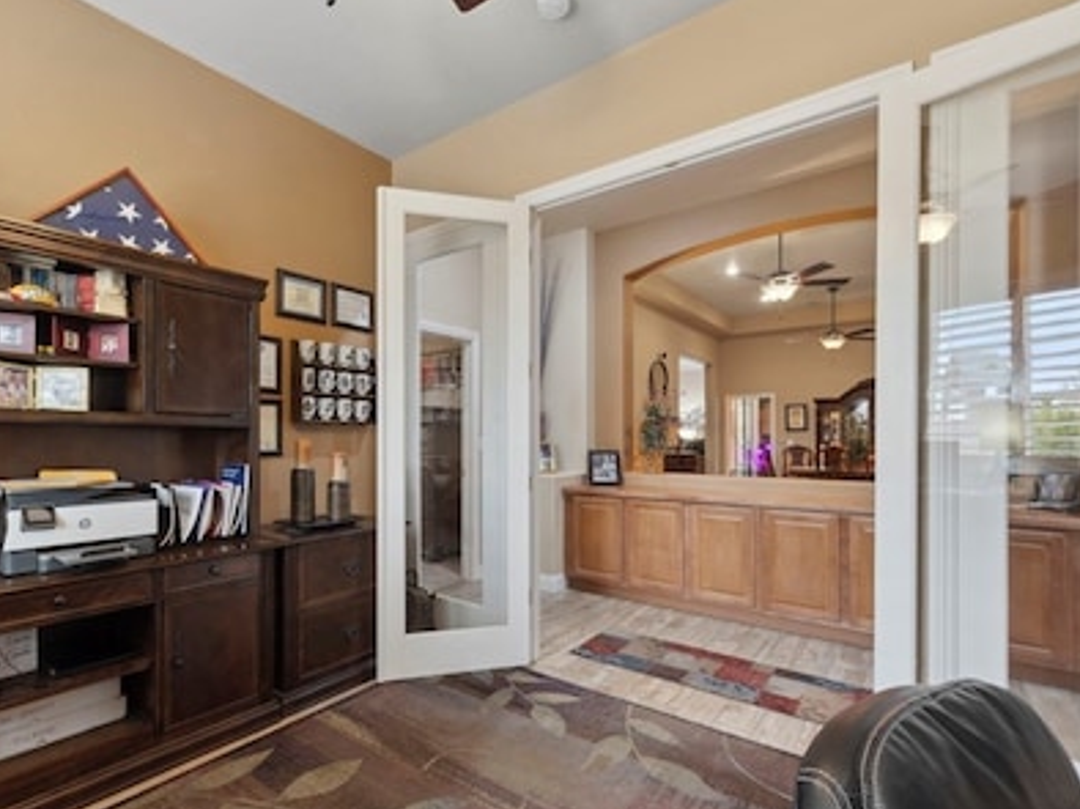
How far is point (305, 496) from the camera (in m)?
2.834
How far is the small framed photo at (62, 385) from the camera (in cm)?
205.1
